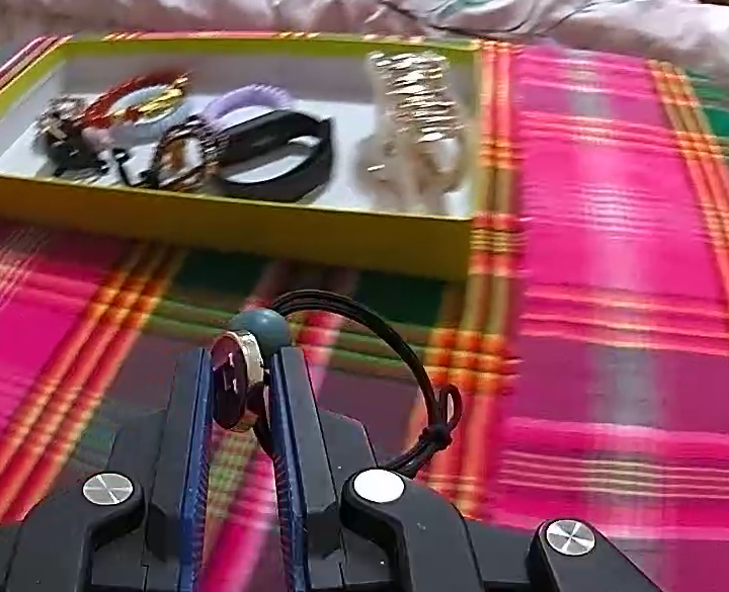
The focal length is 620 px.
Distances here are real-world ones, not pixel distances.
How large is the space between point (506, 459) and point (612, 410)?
4.6 cm

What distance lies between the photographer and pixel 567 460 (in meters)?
0.20

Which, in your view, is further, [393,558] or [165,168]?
[165,168]

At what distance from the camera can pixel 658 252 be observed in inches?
10.56

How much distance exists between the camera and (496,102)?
1.159ft

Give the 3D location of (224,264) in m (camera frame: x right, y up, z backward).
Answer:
(-0.060, 0.013, -0.265)

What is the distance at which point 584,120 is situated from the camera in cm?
34.2

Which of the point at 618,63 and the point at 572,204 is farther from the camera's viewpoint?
the point at 618,63

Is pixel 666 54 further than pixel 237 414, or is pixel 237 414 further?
pixel 666 54

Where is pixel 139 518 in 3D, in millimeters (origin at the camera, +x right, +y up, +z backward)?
(-28, -30, -75)

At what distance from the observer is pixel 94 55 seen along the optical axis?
0.37m

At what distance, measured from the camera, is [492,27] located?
0.61m

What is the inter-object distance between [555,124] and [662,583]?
0.25 meters

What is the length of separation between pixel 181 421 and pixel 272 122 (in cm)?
23.8

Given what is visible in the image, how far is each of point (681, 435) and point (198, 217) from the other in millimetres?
212

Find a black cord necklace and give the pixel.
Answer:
(397, 359)

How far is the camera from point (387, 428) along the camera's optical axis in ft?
0.69

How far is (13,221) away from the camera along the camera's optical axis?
0.930ft
